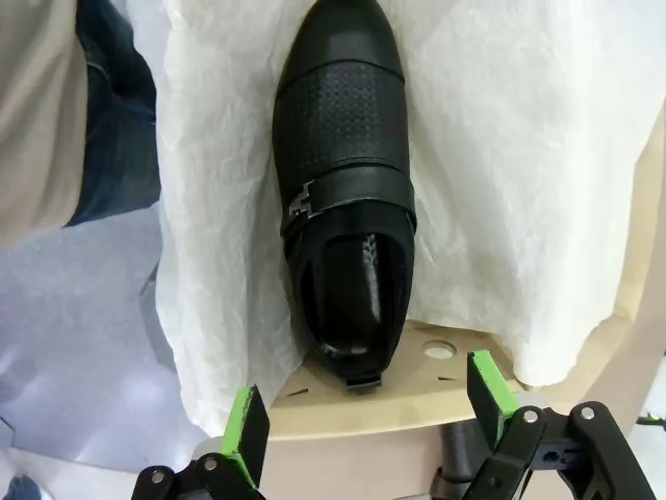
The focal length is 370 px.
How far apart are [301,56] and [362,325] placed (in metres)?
0.158

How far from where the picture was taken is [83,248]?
110.2cm

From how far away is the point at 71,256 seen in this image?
1.106 meters

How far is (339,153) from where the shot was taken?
186 millimetres

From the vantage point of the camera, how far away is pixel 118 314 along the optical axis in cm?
119.5

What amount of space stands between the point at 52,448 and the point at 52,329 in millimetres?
830

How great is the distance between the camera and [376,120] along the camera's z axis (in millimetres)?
188

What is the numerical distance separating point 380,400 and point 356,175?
14.5 cm

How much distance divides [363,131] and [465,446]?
0.295 meters

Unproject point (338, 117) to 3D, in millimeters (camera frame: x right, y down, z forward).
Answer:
(-1, -80, 185)

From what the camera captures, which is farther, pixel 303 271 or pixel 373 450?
pixel 373 450

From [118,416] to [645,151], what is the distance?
1.824 meters

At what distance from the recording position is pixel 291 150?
0.639 feet

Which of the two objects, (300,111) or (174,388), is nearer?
(300,111)

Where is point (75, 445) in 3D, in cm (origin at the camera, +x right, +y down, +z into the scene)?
(-132.4, 87.5, 141.0)

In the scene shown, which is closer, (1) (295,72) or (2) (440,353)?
(1) (295,72)

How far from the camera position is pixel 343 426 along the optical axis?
0.714 ft

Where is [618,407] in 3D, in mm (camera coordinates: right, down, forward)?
(409, 202, 419)

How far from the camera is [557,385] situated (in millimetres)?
244

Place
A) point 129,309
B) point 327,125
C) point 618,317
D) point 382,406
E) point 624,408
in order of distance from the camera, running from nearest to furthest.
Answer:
point 327,125, point 382,406, point 618,317, point 624,408, point 129,309

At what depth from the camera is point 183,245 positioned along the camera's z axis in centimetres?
16.5

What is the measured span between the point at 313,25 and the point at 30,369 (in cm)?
184.1

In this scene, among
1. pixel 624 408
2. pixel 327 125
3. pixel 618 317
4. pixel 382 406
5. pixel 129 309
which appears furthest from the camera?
pixel 129 309
